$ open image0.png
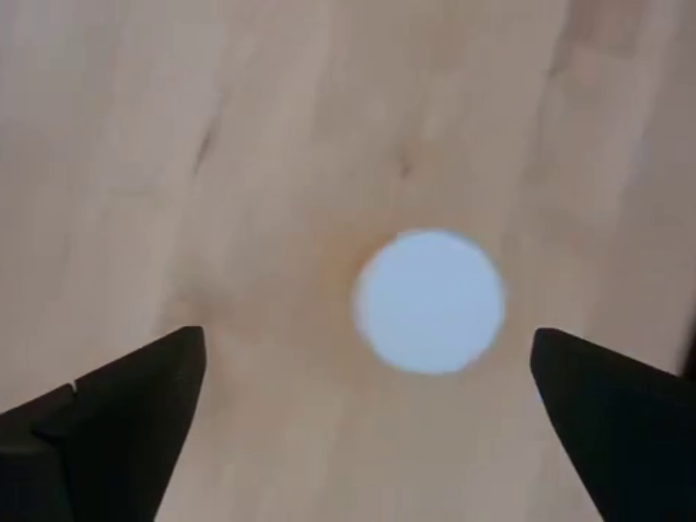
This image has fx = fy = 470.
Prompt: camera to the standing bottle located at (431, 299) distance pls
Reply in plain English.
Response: The standing bottle located at (431, 299) is at a depth of 15.0 centimeters.

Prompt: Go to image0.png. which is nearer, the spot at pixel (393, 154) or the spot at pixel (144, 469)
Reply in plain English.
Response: From the camera's viewpoint, the closer of the spot at pixel (393, 154) and the spot at pixel (144, 469) is the spot at pixel (144, 469).

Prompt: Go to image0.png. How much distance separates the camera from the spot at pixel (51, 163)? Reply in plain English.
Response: Measured from the camera, the spot at pixel (51, 163) is 20.3 centimeters away.

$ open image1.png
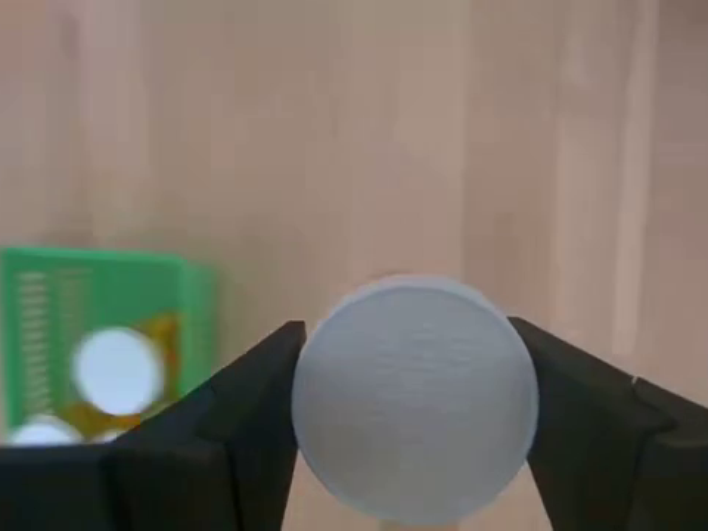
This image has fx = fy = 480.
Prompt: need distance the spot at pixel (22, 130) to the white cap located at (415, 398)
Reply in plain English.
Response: Straight-line distance, the spot at pixel (22, 130) to the white cap located at (415, 398): 33.6 centimeters.

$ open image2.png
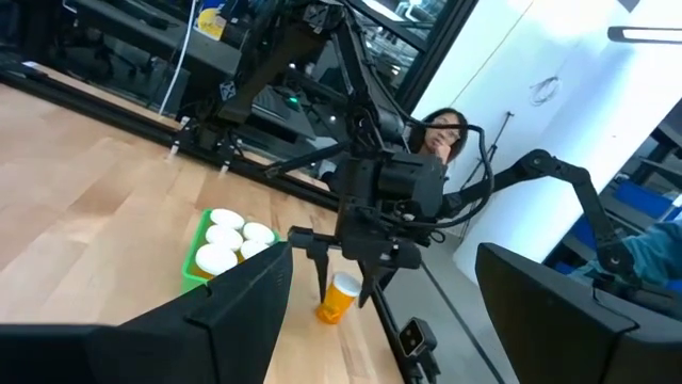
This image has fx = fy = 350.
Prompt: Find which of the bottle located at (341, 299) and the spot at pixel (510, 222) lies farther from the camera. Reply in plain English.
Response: Between the bottle located at (341, 299) and the spot at pixel (510, 222), the greater distance from the camera belongs to the spot at pixel (510, 222).

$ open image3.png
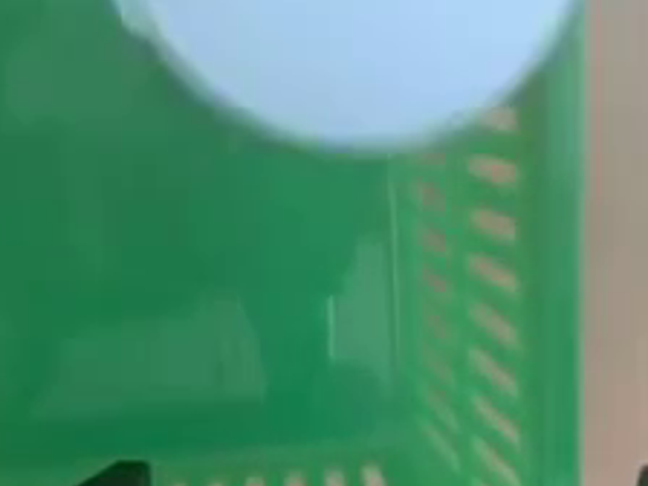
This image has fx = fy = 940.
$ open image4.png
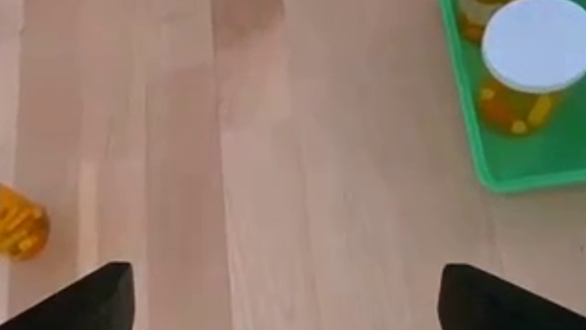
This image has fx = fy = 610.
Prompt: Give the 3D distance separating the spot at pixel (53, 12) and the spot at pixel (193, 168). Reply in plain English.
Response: The direct distance between the spot at pixel (53, 12) and the spot at pixel (193, 168) works out to 16.9 centimeters.

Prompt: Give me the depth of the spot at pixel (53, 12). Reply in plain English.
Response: The camera is separated from the spot at pixel (53, 12) by 41.9 centimeters.

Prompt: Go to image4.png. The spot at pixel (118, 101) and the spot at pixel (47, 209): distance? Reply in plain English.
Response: The vector from the spot at pixel (118, 101) to the spot at pixel (47, 209) has a length of 8.3 centimeters.

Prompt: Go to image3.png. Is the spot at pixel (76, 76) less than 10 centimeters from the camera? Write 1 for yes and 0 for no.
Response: 0

